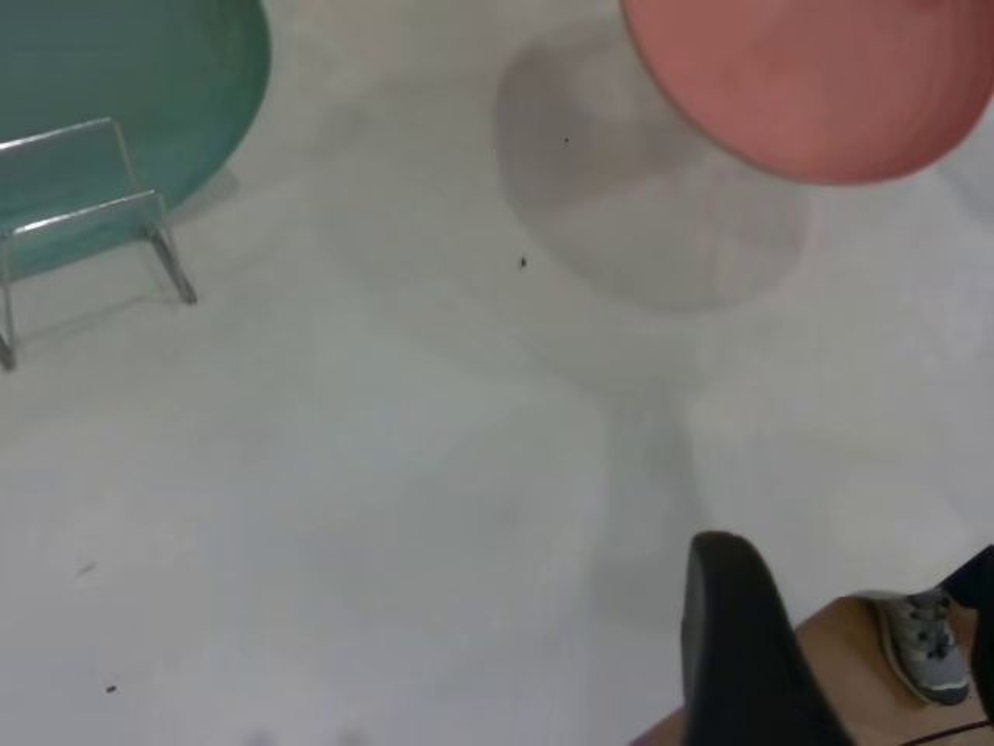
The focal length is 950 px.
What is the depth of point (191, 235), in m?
0.472
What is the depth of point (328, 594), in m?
0.431
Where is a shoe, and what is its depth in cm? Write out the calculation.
Pixel: (924, 647)
Opposite edges: (889, 658), (956, 639)
Apparent span = √((956 − 889)² + (658 − 639)²) = 70 px
Actual span ≈ 10.7 cm
Distance from the camera = focal length × actual span ÷ apparent span = 950 × 10.7 ÷ 70 = 145.2 cm
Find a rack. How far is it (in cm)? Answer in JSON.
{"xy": [170, 264], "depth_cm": 46.3}
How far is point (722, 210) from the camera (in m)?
0.586
